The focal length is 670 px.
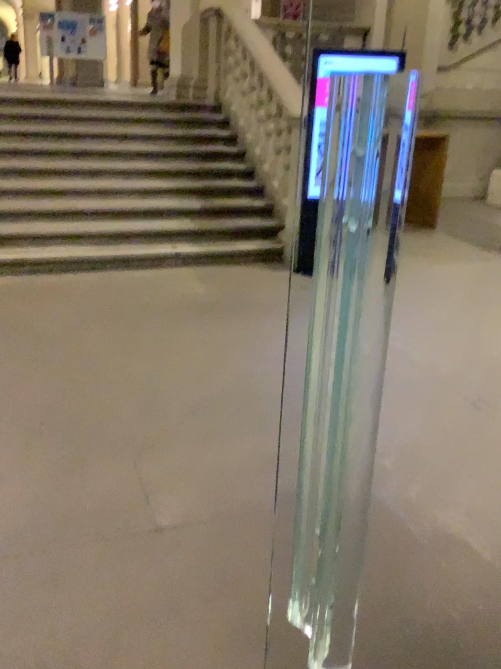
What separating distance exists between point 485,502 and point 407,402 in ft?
3.22

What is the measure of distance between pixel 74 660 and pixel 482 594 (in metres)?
1.29

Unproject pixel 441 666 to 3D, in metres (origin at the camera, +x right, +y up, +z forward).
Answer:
(0.54, -0.94, 1.93)

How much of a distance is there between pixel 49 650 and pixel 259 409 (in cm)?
172

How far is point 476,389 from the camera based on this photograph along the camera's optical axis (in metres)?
3.79

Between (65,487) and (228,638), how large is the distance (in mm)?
998

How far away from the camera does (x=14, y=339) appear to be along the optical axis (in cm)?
414

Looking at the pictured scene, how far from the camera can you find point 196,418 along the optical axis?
10.8ft

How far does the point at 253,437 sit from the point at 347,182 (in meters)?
2.11

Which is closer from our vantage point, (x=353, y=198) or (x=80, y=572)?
(x=353, y=198)

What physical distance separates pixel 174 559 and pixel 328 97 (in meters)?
1.69

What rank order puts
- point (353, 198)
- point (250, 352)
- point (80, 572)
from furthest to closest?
1. point (250, 352)
2. point (80, 572)
3. point (353, 198)

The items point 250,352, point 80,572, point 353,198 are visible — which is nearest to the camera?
point 353,198

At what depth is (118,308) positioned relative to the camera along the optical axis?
188 inches

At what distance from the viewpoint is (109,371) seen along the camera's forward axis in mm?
3758

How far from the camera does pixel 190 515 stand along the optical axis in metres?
2.53

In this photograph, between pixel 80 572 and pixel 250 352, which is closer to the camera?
pixel 80 572

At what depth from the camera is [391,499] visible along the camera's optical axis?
273 centimetres

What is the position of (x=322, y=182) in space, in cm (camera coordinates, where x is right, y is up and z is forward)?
(13, 27, 117)

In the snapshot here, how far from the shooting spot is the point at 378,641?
2.01 meters

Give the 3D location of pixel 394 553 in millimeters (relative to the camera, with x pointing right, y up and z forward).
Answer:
(509, -772, 2394)

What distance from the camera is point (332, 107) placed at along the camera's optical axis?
1.13 m
